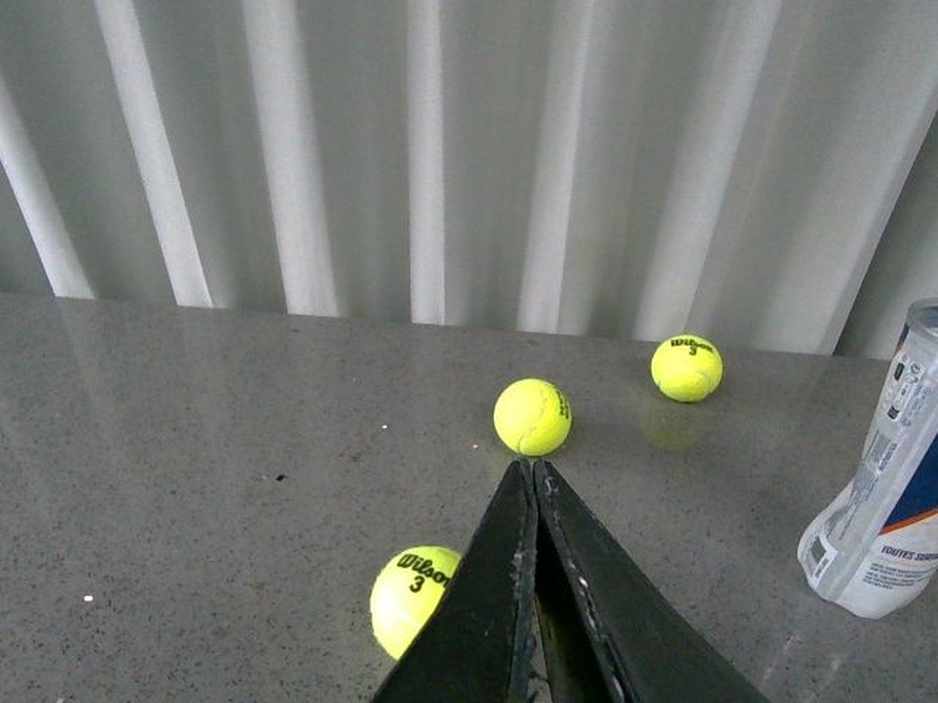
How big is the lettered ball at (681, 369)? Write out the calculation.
Real span ≈ 6.7 cm
Edges: (651, 369), (721, 369)
Apparent span = 721 - 651 = 70 px
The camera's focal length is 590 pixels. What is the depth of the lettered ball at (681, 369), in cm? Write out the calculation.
Distance = focal length × real span / apparent span = 590 × 6.7 / 70 = 56.5 cm
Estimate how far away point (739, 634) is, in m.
0.379
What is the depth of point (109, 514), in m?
0.433
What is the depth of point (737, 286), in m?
0.683
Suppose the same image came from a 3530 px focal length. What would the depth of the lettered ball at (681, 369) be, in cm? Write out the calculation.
Distance = focal length × real span / apparent span = 3530 × 6.7 / 70 = 337.9 cm
